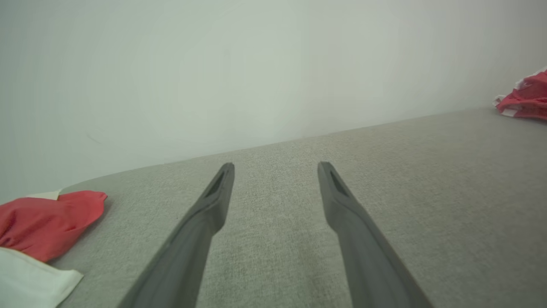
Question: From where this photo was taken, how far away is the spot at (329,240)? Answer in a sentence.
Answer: The range from the camera to the spot at (329,240) is 15.0 cm.

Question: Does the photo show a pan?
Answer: no

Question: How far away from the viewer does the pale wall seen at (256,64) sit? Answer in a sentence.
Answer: The estimated depth of the pale wall seen at (256,64) from the camera is 41.7 cm.

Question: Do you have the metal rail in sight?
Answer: no

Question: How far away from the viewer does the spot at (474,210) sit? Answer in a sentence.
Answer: The camera sees the spot at (474,210) at a depth of 15.6 cm.

